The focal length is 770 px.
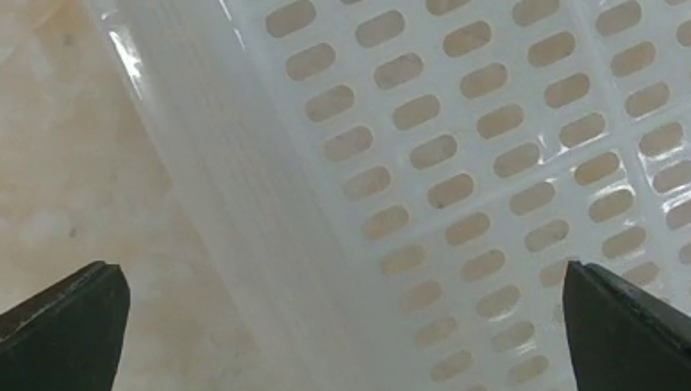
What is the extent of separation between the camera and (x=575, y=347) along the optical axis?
0.144 meters

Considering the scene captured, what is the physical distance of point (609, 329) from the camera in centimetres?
12.5

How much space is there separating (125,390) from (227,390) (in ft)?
0.156

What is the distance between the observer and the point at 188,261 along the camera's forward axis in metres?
0.362

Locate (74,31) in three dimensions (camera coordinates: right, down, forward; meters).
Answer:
(-0.140, -0.084, 0.393)

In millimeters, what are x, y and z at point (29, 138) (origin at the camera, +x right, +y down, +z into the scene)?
(-158, -29, 384)

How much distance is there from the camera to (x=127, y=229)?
368 mm

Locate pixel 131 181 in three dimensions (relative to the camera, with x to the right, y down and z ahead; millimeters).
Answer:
(-104, -7, 373)

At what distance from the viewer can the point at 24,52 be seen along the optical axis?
1.293 feet

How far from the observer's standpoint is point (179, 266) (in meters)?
0.362

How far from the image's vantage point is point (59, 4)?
0.398m

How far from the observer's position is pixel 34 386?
106mm

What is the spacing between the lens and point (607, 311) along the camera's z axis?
0.410ft

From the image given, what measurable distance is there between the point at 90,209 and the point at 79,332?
26.3 cm
